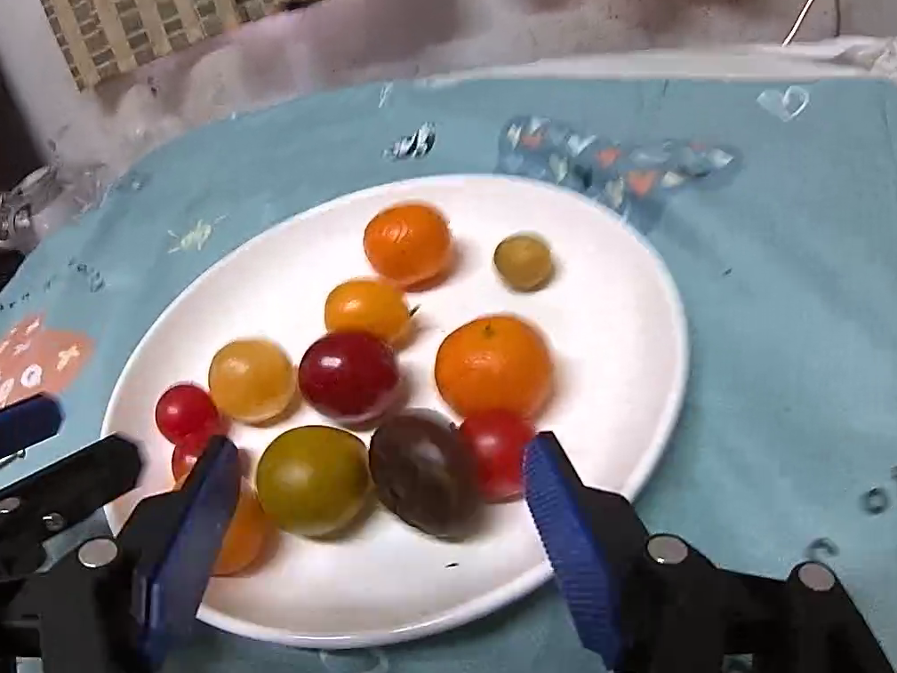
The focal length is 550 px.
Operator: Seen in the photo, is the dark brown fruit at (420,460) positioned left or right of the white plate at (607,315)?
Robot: left
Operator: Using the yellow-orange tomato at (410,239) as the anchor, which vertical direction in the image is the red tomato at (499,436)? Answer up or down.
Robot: down
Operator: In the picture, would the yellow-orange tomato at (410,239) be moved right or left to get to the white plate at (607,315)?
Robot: right
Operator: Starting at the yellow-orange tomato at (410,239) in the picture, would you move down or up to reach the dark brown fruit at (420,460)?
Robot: down
